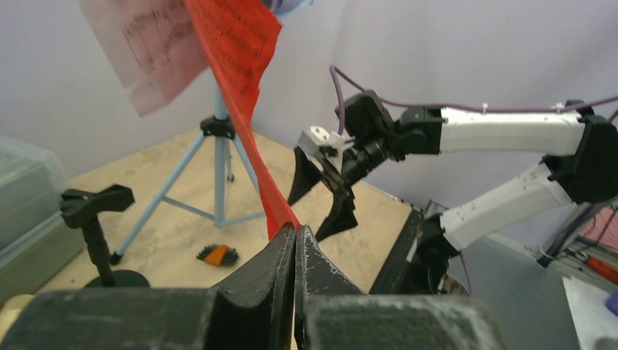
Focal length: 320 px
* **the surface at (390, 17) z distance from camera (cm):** 74.9
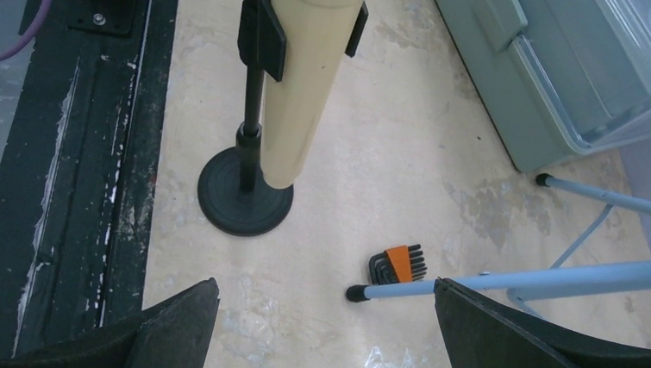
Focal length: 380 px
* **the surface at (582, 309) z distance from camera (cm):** 48.9
